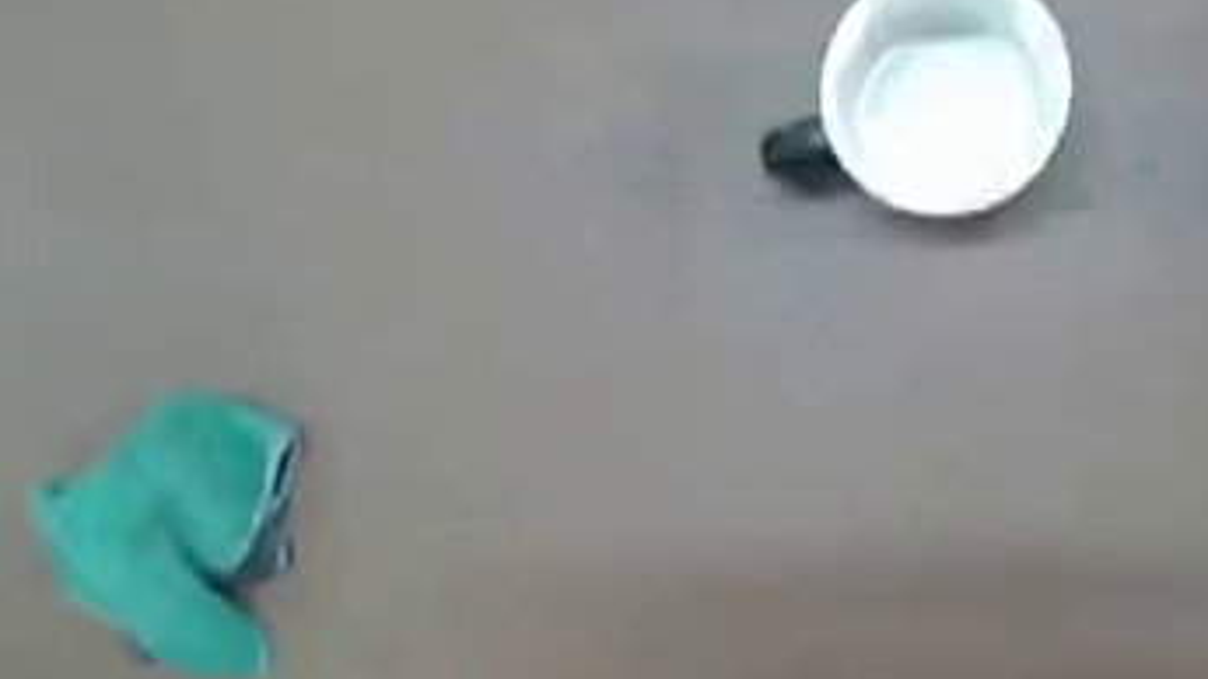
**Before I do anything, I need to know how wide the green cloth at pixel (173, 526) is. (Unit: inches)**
4.6 in

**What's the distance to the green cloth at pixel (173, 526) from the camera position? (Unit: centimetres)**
62.0 cm

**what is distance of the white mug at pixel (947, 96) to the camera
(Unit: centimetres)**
58.3 cm

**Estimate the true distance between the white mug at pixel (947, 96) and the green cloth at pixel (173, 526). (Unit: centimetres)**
40.0 cm

